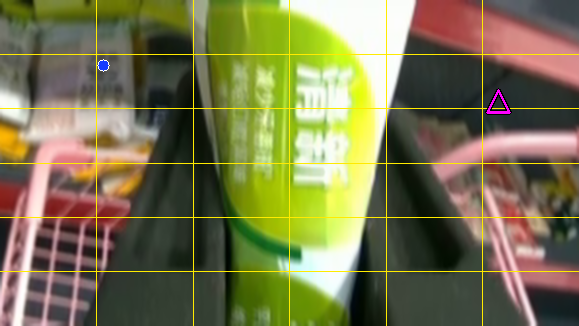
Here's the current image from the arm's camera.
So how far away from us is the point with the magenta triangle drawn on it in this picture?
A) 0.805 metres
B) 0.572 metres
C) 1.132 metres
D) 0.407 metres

C

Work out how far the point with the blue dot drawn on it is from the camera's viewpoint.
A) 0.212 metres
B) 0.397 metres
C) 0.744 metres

C

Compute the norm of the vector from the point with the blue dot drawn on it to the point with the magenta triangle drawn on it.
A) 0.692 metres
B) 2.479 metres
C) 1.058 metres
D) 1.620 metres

A

